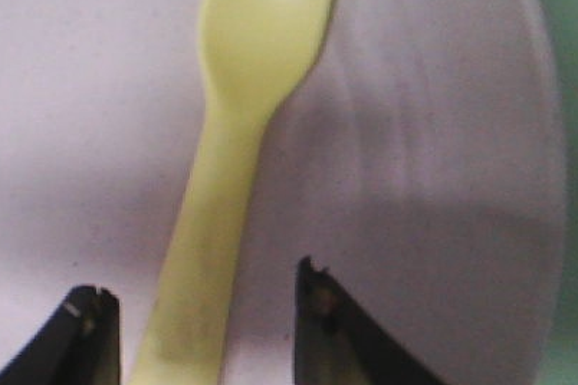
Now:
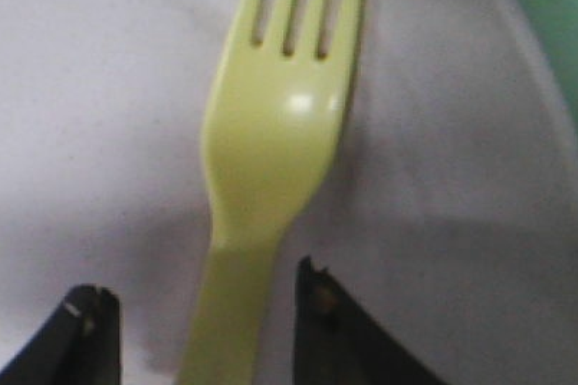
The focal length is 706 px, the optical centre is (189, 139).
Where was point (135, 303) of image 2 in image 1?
[133, 187]
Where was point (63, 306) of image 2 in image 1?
on the gripper
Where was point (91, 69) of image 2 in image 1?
out of view
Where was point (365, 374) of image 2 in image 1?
on the gripper
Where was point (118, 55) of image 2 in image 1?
out of view
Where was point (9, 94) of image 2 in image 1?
out of view
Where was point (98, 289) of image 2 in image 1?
on the gripper
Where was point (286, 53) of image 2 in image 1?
out of view
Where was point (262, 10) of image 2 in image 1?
out of view
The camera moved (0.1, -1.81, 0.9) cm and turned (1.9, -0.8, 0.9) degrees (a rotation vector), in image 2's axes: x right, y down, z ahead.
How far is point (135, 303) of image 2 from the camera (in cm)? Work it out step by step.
Same point in image 1: (133, 187)
Lens distortion: small
Without the rotation = (133, 187) rotated by (-1.9, 0.8, -0.9) degrees = (144, 211)
Parallax in y = 211 - 303 = -92 px
Pixels from centre = 211 - 139 = 72 px
Depth = (focal length * move down - pixels from centre * move ahead) / parallax = (706 * (-1.81) - 72 * 0.9) / (-92) = (-1277.86 - 64.8) / (-92) = -1342.66 / (-92) = 14.6 cm
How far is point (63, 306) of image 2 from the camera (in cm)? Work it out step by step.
Same point in image 1: it moves with the camera, so can't triangulate
Estimated depth ~ 10.3 cm
